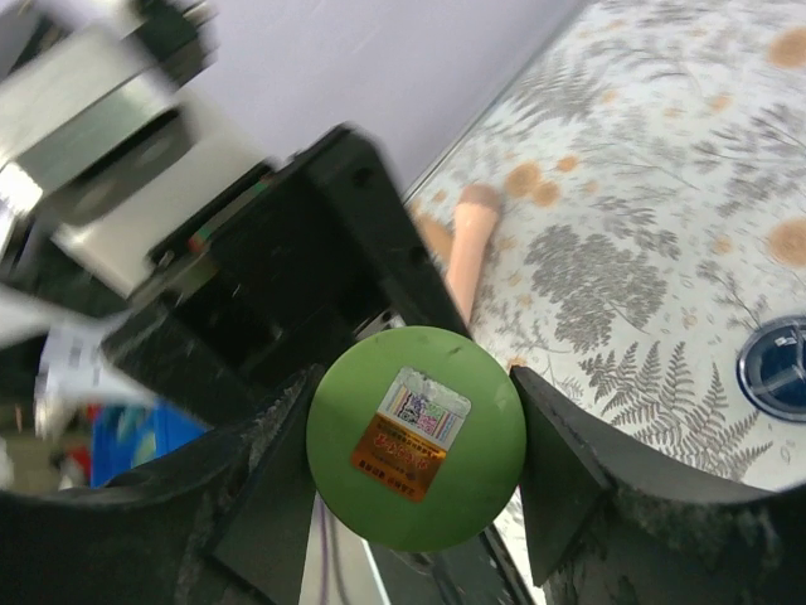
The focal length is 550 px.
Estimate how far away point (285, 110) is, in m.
0.665
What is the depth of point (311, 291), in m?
0.190
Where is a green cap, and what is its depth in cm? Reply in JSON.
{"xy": [417, 429], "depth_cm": 12.0}
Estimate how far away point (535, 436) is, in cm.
11.4
